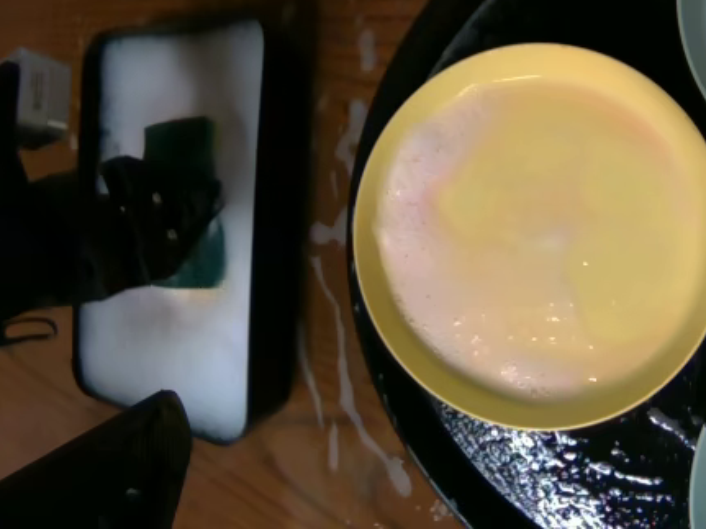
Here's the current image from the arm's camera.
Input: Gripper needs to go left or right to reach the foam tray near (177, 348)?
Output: left
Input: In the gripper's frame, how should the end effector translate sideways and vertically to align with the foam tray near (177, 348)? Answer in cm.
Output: left by 17.5 cm, down by 14.9 cm
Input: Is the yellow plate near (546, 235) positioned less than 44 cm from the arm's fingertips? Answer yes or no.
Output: yes
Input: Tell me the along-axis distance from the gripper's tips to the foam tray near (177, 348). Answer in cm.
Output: 21.9 cm
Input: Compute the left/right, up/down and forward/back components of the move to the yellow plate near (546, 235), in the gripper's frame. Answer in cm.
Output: right by 5.5 cm, down by 4.0 cm, forward by 16.9 cm
